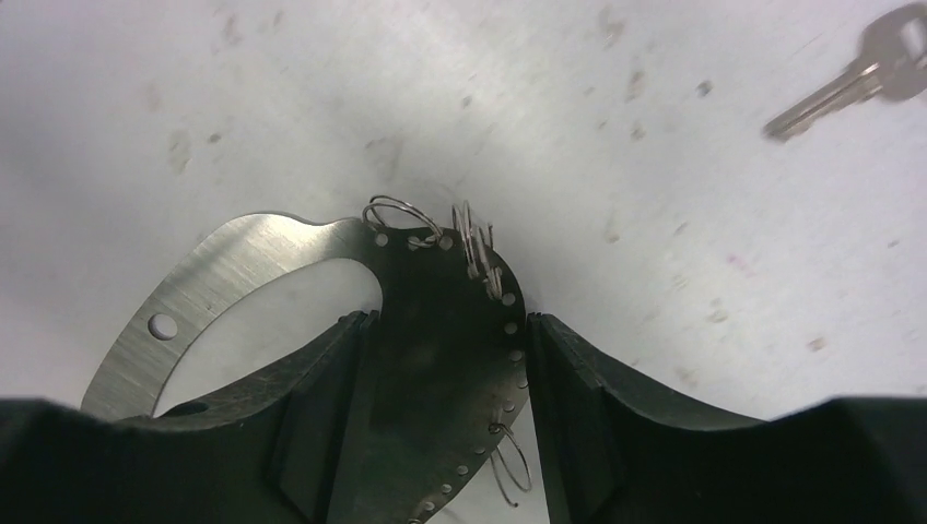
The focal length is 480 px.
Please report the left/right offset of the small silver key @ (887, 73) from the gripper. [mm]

right 127 mm

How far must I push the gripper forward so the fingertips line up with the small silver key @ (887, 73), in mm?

around 47 mm

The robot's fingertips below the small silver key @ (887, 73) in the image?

yes

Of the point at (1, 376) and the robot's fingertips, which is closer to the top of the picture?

the robot's fingertips

